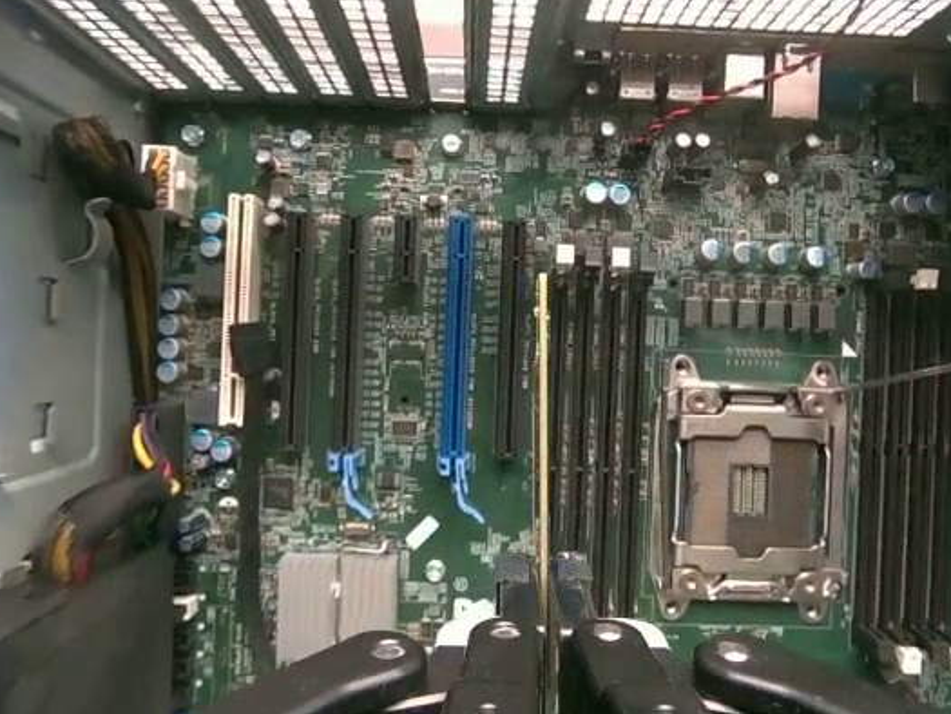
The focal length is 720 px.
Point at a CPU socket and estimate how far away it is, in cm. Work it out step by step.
Pixel: (749, 472)
Edge pixels: (743, 600), (752, 384)
Size in the image = √((752 − 743)² + (600 − 384)²) = 216 px
True size ≈ 8.3 cm
Distance = focal length × true size / size in the image = 720 × 8.3 / 216 = 27.7 cm
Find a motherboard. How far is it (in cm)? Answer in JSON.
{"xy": [739, 265], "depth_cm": 27.2}
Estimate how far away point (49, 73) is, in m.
0.211
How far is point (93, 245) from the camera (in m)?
0.226
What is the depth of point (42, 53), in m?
0.207
